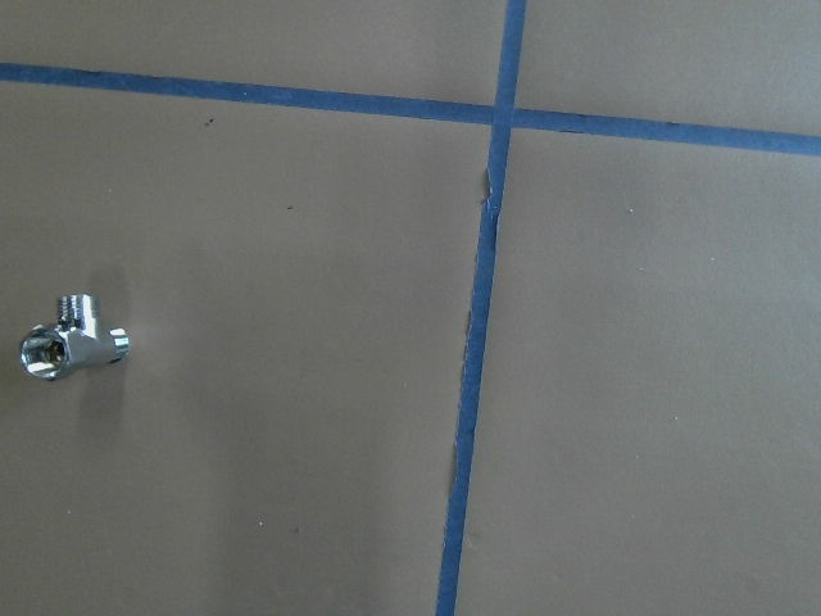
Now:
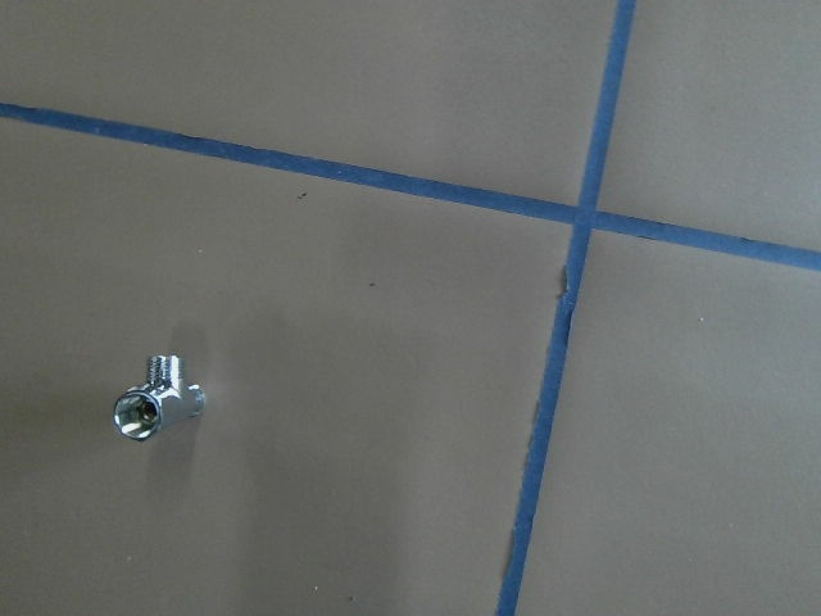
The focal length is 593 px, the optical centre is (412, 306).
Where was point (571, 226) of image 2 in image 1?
[490, 127]
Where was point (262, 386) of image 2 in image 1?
[186, 323]
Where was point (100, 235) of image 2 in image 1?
[6, 183]
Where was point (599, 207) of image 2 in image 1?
[517, 104]
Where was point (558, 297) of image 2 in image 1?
[482, 202]
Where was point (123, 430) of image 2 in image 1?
[30, 369]
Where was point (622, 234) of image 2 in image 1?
[543, 130]
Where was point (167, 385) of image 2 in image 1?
[79, 325]
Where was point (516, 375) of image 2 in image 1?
[445, 287]
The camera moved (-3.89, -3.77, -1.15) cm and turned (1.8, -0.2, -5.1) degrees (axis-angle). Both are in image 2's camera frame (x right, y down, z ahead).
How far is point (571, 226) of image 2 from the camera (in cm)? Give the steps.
Match in image 1: (490, 127)
Lens distortion: small
With the camera's turn undone = (490, 127) rotated by (-1.8, 0.2, 5.1) degrees = (506, 155)
Parallax in y = 155 - 226 = -71 px
Pixels from centre = 155 - 306 = -151 px
Depth = (focal length * move down - pixels from centre * move ahead) / parallax = (593 * (-3.77) - (-151) * (-1.15)) / (-71) = (-2235.61 - 173.65) / (-71) = -2409.26 / (-71) = 33.9 cm
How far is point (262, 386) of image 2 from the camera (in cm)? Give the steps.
Match in image 1: (186, 323)
Lens distortion: small
With the camera's turn undone = (186, 323) rotated by (-1.8, 0.2, 5.1) degrees = (187, 322)
Parallax in x = 187 - 262 = -75 px
Pixels from centre = 187 - 412 = -225 px
Depth = (focal length * move right - pixels from centre * move ahead) / parallax = (593 * (-3.89) - (-225) * (-1.15)) / (-75) = (-2306.77 - 258.75) / (-75) = -2565.52 / (-75) = 34.2 cm
